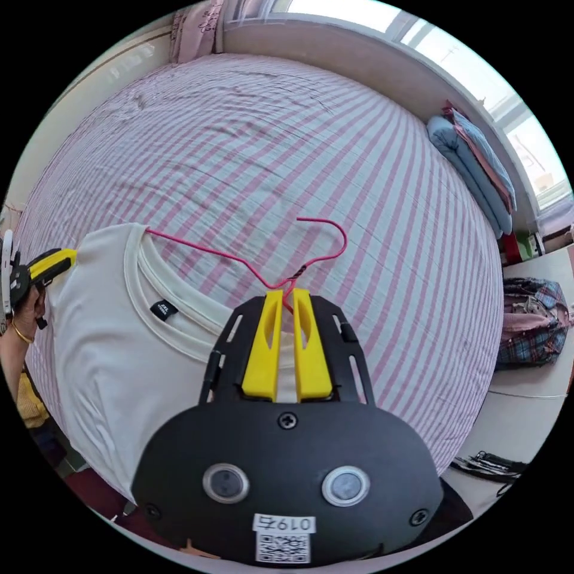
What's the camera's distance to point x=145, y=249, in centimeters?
17.5 centimeters

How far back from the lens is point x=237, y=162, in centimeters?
21.4 centimeters

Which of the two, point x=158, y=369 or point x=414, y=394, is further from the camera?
point x=414, y=394

